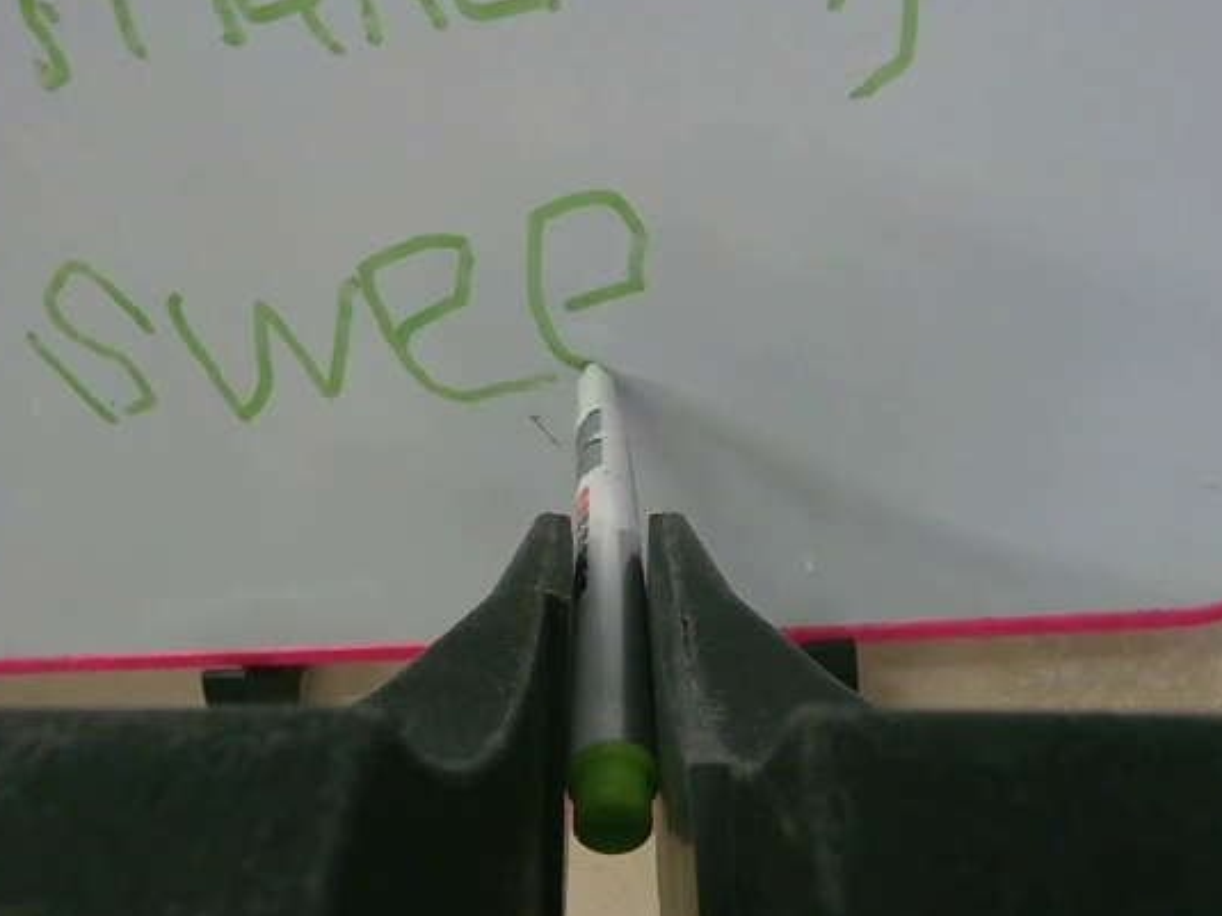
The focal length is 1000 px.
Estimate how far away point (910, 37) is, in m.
0.183
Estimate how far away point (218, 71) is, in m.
0.193
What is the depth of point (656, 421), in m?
0.227
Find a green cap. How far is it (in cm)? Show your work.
Pixel: (611, 768)
Opposite edges: (611, 741), (611, 853)
Span in pixels = 853 - 741 = 112 px
True span: about 1.0 cm
Depth = focal length * true span / span in pixels = 1000 * 1.0 / 112 = 8.9 cm
